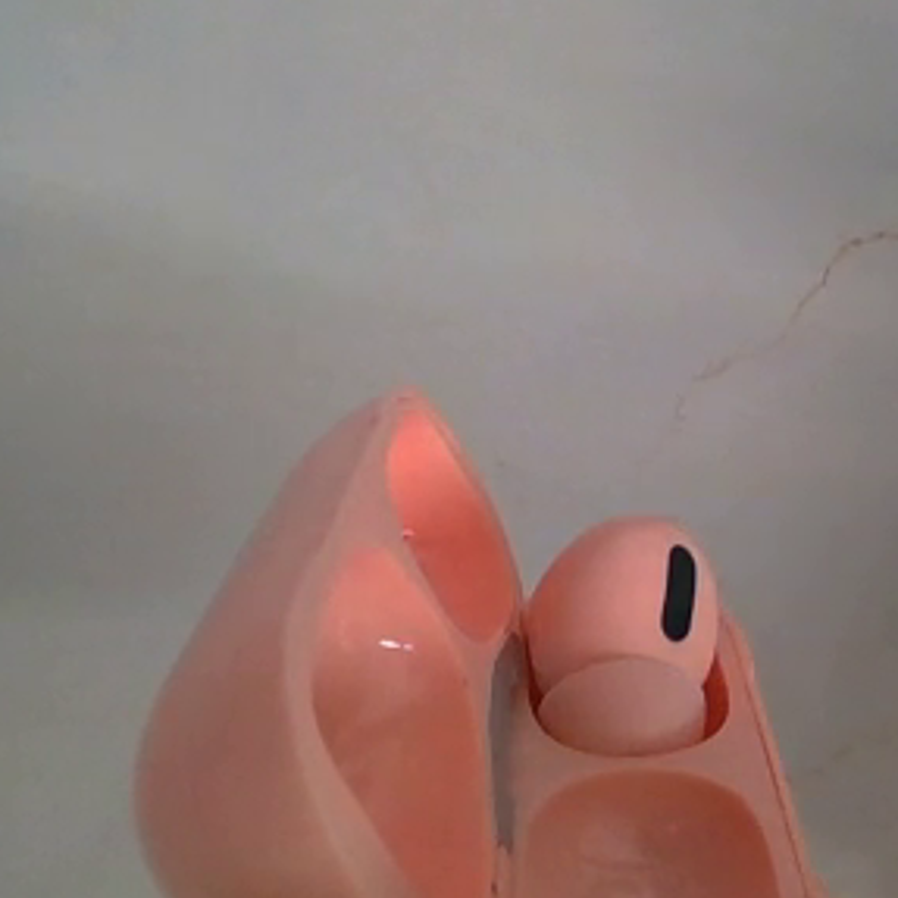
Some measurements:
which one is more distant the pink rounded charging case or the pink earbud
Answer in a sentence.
For the pink rounded charging case versus the pink earbud, the deeper object is the pink earbud.
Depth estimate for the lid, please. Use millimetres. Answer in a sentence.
The lid sits 62 mm from the camera.
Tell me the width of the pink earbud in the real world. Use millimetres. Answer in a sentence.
Width-wise, the pink earbud comes in at 14 mm.
